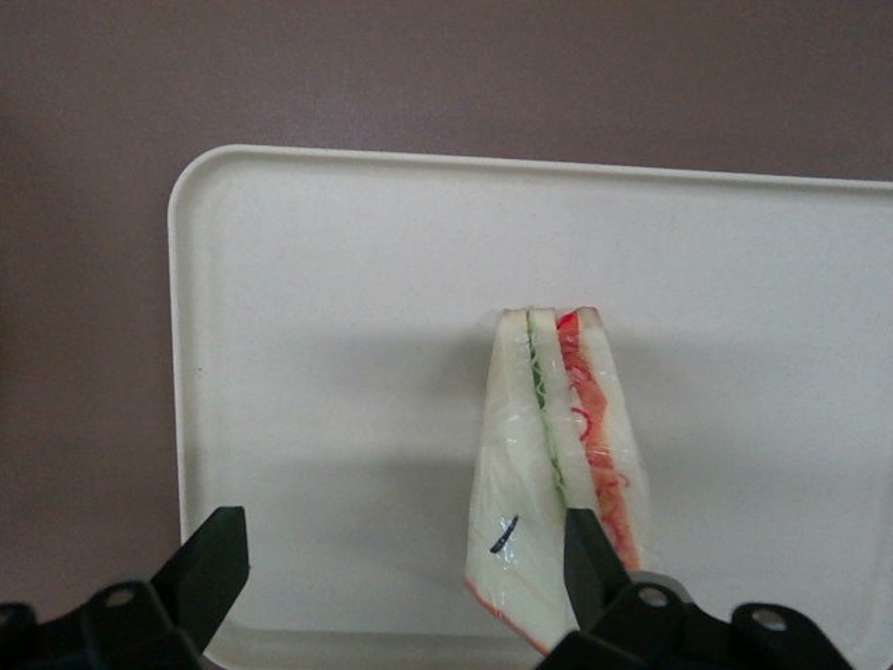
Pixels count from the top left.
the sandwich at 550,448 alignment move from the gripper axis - right: 5 centimetres and up: 1 centimetre
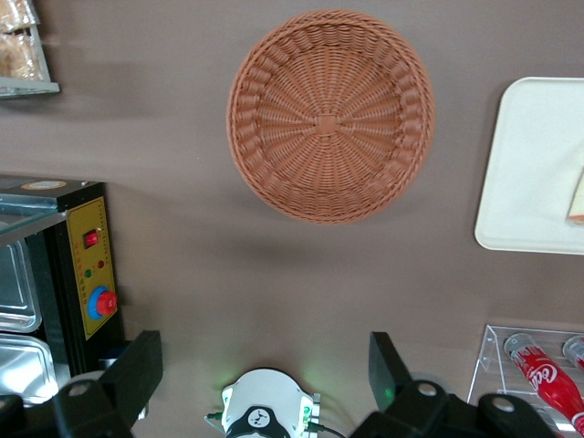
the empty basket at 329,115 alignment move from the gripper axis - right: 7 centimetres and up: 15 centimetres
